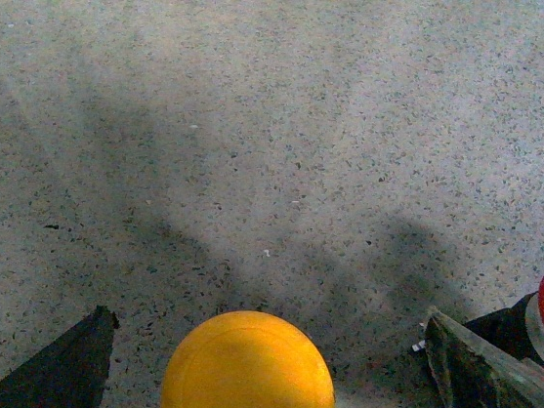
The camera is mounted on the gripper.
Tell me the distance between the camera and the button near column 247, row 388. Round it. Use a full sentence.
The z-distance from the camera to the button near column 247, row 388 is 8 cm.
